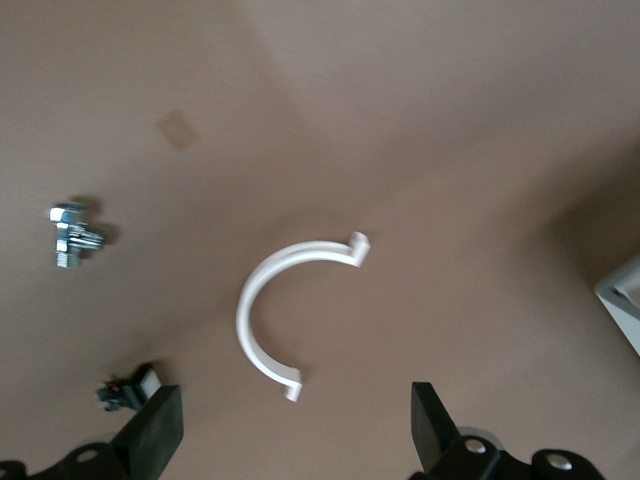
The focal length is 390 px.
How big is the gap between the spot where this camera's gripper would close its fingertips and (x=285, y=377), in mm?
264

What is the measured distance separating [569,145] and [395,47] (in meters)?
0.203

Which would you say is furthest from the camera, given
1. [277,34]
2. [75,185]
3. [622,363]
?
[622,363]

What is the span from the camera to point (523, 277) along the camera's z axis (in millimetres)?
431

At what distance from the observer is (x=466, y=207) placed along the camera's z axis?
39.3cm

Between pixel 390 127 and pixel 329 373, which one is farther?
pixel 329 373

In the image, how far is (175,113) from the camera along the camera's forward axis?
1.077ft

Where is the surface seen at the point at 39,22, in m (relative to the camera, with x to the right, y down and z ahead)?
(-0.216, -0.169, 0.294)

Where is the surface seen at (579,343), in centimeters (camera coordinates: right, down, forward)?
(31.8, 12.3, 47.6)

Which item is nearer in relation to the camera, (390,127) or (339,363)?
(390,127)

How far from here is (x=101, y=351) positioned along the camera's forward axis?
1.303 ft

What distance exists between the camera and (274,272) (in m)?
0.379

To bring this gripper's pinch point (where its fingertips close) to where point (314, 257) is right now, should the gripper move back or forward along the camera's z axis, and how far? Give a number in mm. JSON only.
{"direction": "forward", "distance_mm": 211}

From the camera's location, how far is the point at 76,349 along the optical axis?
0.393 meters

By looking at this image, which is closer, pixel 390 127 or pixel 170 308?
pixel 390 127

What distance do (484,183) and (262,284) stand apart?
9.55 inches

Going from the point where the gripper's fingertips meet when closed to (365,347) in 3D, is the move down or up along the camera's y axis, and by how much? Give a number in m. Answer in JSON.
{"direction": "down", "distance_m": 0.054}

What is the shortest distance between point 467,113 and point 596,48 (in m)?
0.131

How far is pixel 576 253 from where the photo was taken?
0.429 m

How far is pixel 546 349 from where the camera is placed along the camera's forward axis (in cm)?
47.3

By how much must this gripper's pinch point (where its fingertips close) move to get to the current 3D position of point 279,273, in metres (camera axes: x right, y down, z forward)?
(-0.034, -0.033, 0.228)

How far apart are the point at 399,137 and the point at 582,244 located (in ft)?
0.813

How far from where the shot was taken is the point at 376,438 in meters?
0.488

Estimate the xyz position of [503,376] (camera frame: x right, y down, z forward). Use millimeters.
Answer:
(224, 164, 479)

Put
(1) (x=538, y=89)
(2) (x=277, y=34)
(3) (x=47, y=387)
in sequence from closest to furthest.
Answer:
(2) (x=277, y=34) < (1) (x=538, y=89) < (3) (x=47, y=387)

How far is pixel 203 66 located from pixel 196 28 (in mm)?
28

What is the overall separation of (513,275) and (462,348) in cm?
10.3
